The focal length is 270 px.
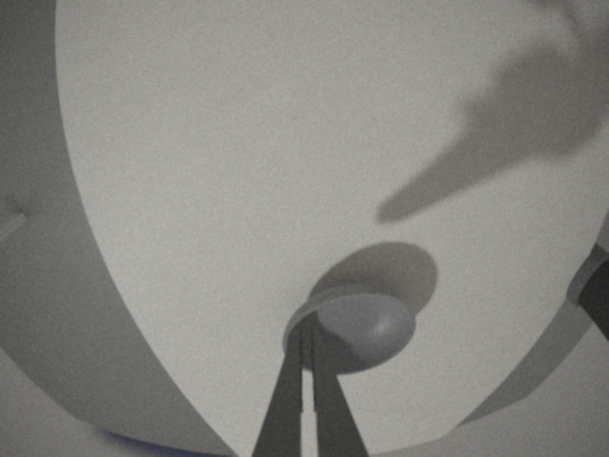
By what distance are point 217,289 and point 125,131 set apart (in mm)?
122

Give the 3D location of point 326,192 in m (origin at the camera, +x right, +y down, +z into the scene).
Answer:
(0.013, -0.020, 0.151)

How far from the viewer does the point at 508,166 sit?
0.146m

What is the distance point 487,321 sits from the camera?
9.10 inches

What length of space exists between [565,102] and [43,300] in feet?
8.443

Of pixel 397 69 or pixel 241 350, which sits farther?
pixel 241 350

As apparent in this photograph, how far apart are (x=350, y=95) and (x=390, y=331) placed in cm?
17.1

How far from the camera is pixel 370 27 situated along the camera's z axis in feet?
0.349

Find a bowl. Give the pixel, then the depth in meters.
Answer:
[354,327], 0.205 meters

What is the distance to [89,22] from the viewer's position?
8.7 centimetres

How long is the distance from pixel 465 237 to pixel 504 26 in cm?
15.0

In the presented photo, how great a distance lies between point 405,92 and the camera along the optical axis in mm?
124

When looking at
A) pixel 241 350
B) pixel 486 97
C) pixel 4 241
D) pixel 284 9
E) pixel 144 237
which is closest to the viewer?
pixel 284 9

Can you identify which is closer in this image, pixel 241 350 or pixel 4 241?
pixel 241 350

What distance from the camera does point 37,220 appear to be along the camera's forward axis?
39.82 inches

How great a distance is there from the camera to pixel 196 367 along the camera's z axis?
23.6 cm

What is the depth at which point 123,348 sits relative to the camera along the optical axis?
5.124 feet

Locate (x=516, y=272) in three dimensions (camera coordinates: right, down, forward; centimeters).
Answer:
(20.0, 4.2, 19.9)
